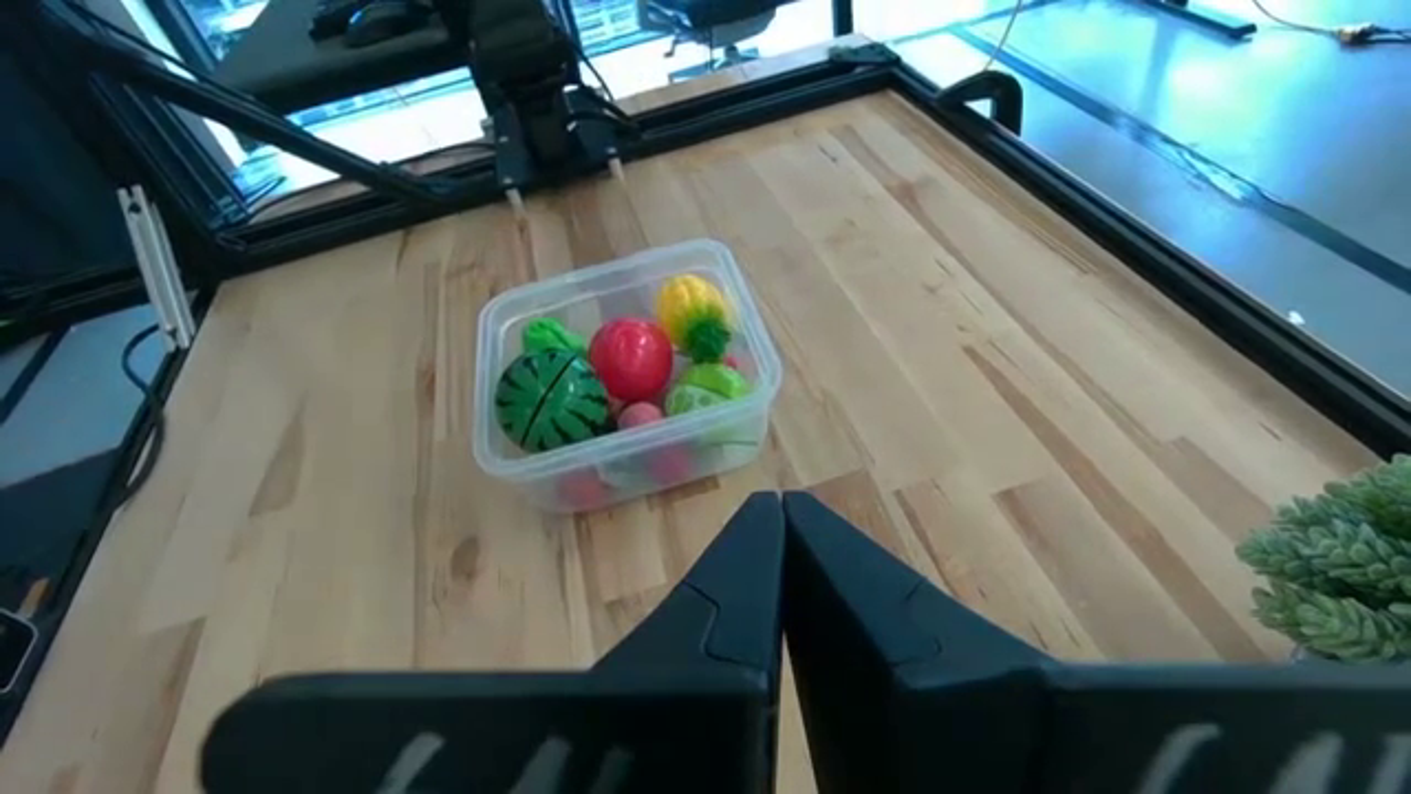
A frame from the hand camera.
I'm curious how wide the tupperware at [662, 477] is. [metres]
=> That'd be about 0.172 metres.
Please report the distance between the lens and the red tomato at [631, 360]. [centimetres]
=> Roughly 43.3 centimetres from the viewpoint.
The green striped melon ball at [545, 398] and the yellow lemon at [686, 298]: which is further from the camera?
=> It would be the yellow lemon.
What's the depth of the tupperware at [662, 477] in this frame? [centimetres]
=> 41.0 centimetres or so.
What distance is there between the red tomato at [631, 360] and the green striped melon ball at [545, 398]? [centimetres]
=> approx 6.7 centimetres
